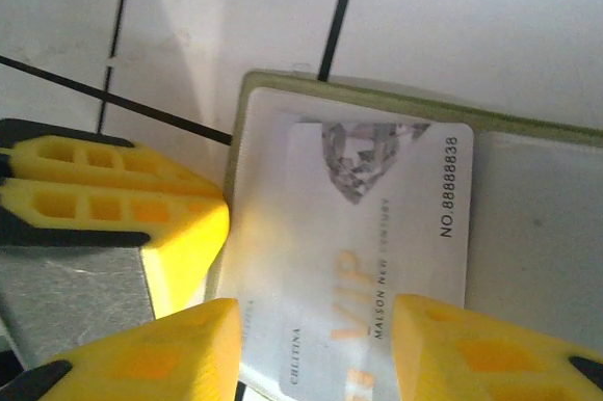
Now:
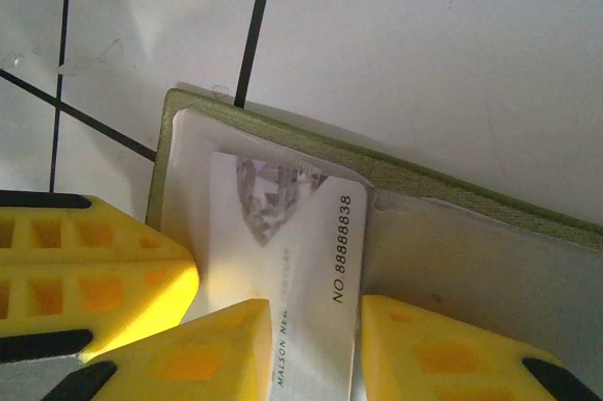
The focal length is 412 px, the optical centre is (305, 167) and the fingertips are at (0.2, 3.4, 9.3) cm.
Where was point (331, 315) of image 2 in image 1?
[439, 250]
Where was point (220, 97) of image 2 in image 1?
[301, 74]
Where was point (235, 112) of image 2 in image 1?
[318, 86]
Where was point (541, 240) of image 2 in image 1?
out of view
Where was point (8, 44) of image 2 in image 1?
[45, 41]
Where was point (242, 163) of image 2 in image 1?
[330, 128]
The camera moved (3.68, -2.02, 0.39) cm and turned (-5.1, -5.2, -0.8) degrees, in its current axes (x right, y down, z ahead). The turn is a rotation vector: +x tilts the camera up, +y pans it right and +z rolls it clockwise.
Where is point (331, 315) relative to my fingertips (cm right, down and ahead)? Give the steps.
Match in image 1: (439, 250)
Lens distortion: small
Corrected for the turn = (439, 250) rotated by (5.1, 5.2, 0.8) degrees = (479, 217)
Shift in x = 479 − 331 = 148 px
Pixels from centre = 479 − 305 = 174 px
Depth = (focal length × move right − pixels from centre × move ahead) ÷ shift = (412 × 3.68 − 174 × 0.39) ÷ 148 = (1516.16 − 67.86) ÷ 148 = 1448.3 ÷ 148 = 9.8 cm
Right of the camera = (x − centre x) × depth ÷ focal length = (331 − 305) × 9.8 ÷ 412 = 0.6 cm
Down from the camera = (y − centre y) × depth ÷ focal length = (315 − 167) × 9.8 ÷ 412 = 3.5 cm
Offset = (right, down, depth) − fingertips = (0.6, 3.5, 9.8) − (0.2, 3.4, 9.3) = (0.4, 0.1, 0.5) cm
Is that point where the fingertips would close? yes
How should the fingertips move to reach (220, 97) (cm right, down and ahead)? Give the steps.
Match in image 1: (301, 74)
Lens distortion: small
Corrected for the turn = (301, 74) rotated by (5.1, 5.2, 0.8) degrees = (340, 34)
Shift in x = 340 − 220 = 120 px
Pixels from centre = 340 − 305 = 35 px
Depth = (focal length × move right − pixels from centre × move ahead) ÷ shift = (412 × 3.68 − 35 × 0.39) ÷ 120 = (1516.16 − 13.65) ÷ 120 = 1502.51 ÷ 120 = 12.5 cm
Right of the camera = (x − centre x) × depth ÷ focal length = (220 − 305) × 12.5 ÷ 412 = -2.6 cm
Down from the camera = (y − centre y) × depth ÷ focal length = (97 − 167) × 12.5 ÷ 412 = -2.1 cm
Offset = (right, down, depth) − fingertips = (-2.6, -2.1, 12.5) − (0.2, 3.4, 9.3) = (-2.8, -5.5, 3.2) cm
Is that point where the fingertips would close? no
